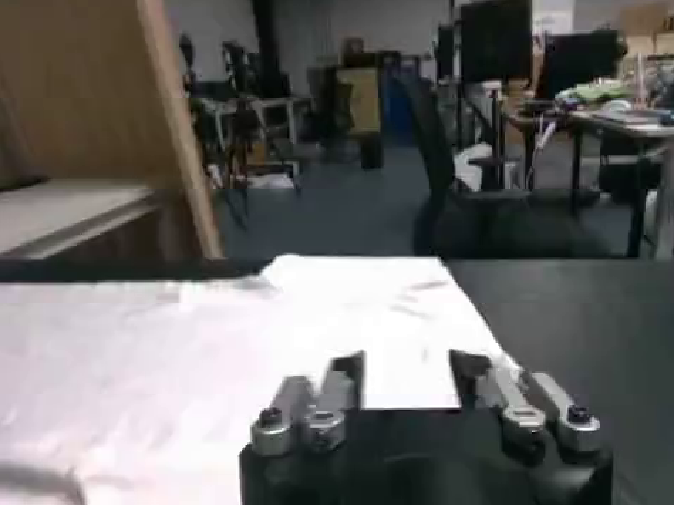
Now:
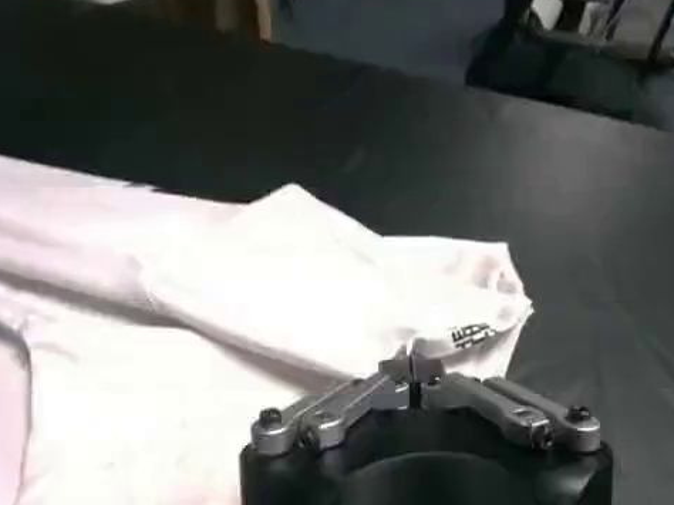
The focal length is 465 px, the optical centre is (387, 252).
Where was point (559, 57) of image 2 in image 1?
[492, 212]
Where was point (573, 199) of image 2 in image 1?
[533, 352]
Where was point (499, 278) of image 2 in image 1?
hidden
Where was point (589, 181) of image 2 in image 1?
[544, 327]
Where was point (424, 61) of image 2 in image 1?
[375, 241]
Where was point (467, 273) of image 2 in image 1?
hidden
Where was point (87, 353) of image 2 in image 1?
out of view
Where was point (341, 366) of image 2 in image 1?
out of view
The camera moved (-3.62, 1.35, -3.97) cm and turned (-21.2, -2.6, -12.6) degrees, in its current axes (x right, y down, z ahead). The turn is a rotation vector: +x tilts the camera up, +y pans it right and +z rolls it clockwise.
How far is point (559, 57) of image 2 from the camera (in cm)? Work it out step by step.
Match in image 1: (492, 212)
Lens distortion: small
Without the rotation = (492, 212) rotated by (21.2, 2.6, 12.6) degrees = (553, 55)
Disparity in x = 553 - 559 = -6 px, too small to triangulate
Depth ≈ 130.9 cm
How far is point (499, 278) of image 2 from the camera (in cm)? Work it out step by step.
Match in image 1: hidden, so can't triangulate
Depth ≈ 29.1 cm
